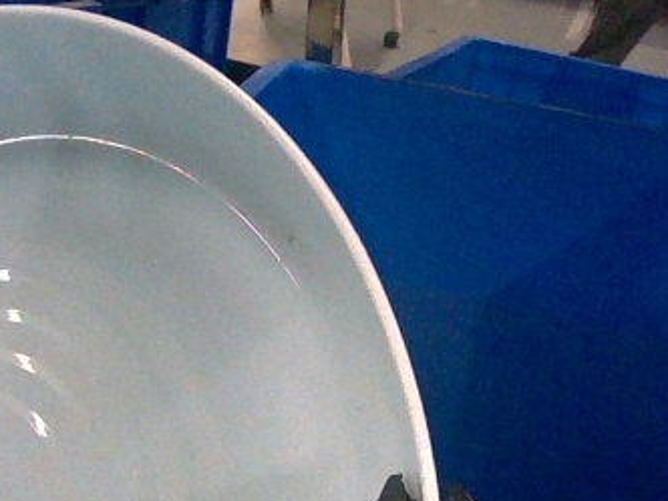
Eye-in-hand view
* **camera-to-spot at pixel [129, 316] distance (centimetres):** 13.2
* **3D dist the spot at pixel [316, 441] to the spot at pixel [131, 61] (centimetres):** 6.1
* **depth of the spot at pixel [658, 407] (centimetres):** 53.0
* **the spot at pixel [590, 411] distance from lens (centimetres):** 53.0
